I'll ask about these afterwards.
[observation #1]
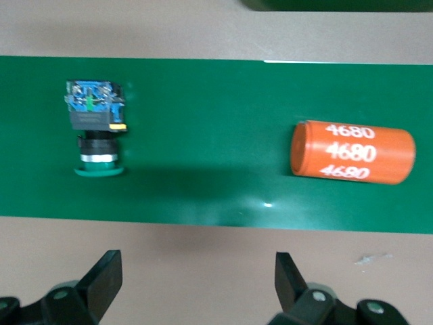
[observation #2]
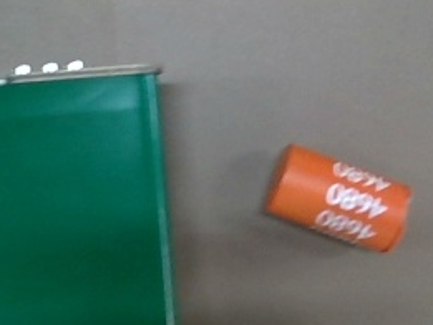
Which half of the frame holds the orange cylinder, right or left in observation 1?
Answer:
Right
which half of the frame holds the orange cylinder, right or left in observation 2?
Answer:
Right
